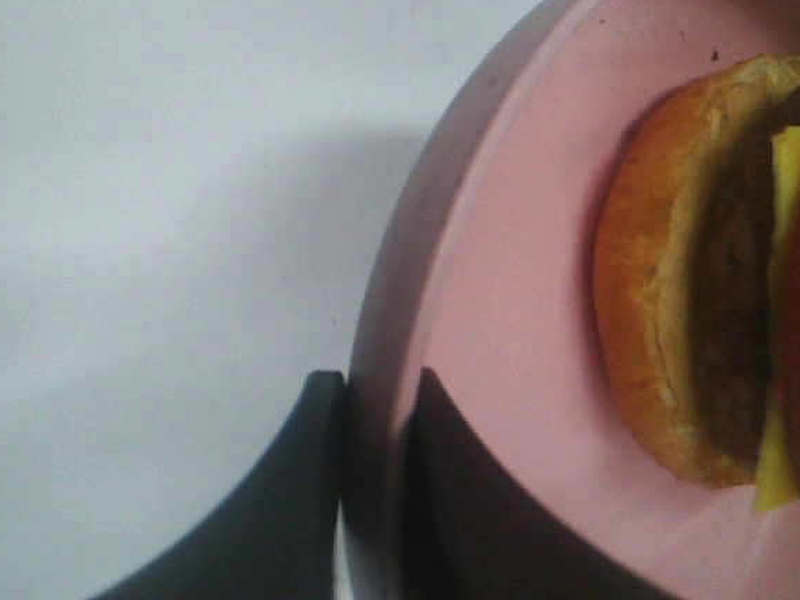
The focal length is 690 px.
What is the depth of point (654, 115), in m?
0.157
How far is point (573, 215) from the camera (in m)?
0.156
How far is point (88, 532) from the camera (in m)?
0.256
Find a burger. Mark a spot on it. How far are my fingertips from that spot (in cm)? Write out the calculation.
Where the fingertips would meet: pixel (365, 418), depth ≈ 12.0 cm
Burger: pixel (670, 307), depth ≈ 14.6 cm
Forward = object depth − fingertip depth = 14.6 − 12.0 = 2.6 cm
Right of the fingertips ≈ 6.3 cm
Down from the fingertips ≈ -1.7 cm
Distance = √(forward² + right² + down²) = √(2.6² + 6.3² + (-1.7)²) = 7.0 cm
